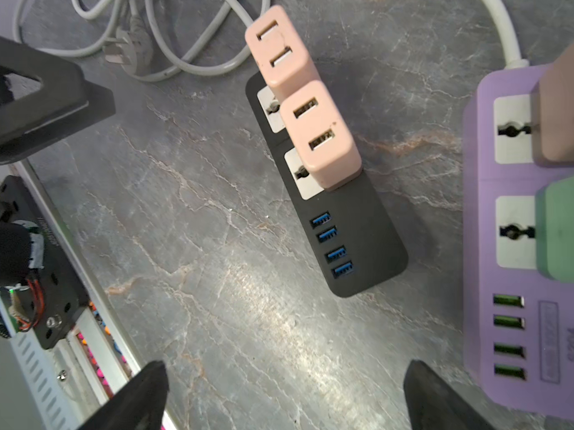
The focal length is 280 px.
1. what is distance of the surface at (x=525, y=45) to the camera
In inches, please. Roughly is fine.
7 in.
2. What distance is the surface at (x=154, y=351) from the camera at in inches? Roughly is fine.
10 in.
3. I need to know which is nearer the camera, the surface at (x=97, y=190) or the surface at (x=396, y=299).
The surface at (x=396, y=299).
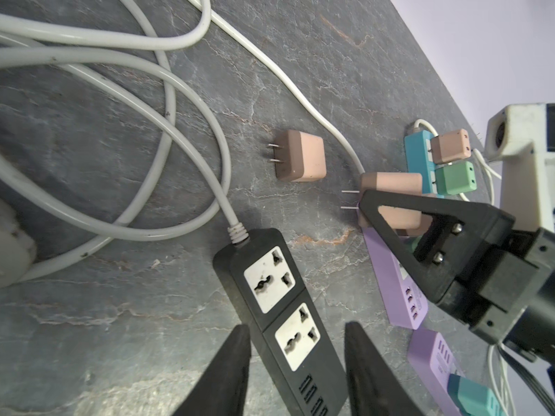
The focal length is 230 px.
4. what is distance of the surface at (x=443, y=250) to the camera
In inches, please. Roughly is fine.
6 in.
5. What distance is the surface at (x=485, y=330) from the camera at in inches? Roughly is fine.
5 in.
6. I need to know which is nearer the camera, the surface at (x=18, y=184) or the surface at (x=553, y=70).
The surface at (x=18, y=184).
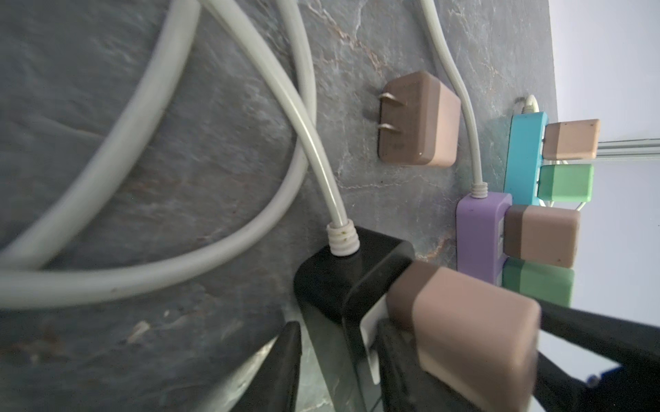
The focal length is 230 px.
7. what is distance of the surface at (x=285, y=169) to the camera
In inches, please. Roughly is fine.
4 in.
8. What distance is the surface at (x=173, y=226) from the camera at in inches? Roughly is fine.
3 in.
